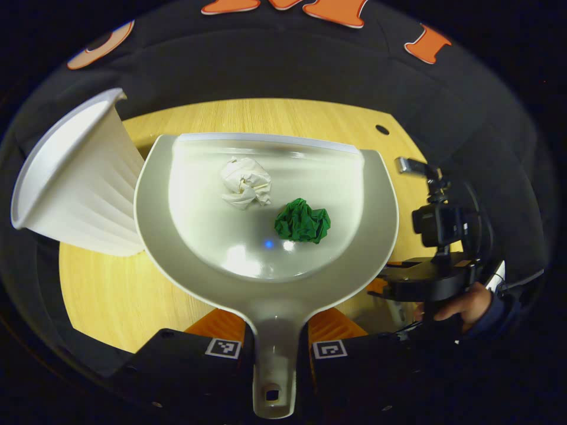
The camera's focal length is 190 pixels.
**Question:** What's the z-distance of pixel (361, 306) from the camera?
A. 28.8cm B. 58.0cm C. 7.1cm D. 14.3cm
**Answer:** A.

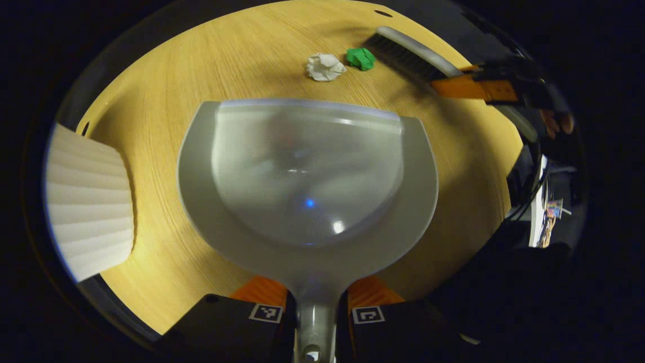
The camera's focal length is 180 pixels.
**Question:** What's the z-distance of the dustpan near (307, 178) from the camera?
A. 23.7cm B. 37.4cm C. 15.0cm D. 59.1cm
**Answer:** C.

